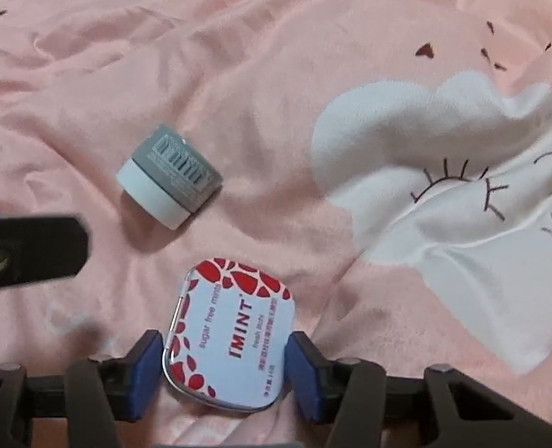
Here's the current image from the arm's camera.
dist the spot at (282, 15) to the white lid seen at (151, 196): 13.8cm.
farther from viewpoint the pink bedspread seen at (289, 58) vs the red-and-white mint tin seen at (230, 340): The pink bedspread.
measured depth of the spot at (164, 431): 14.3cm.
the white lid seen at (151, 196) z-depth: 17.7cm.
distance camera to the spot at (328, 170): 19.1cm.
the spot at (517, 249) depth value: 17.2cm.
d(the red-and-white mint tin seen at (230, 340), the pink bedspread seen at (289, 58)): 14.9cm.
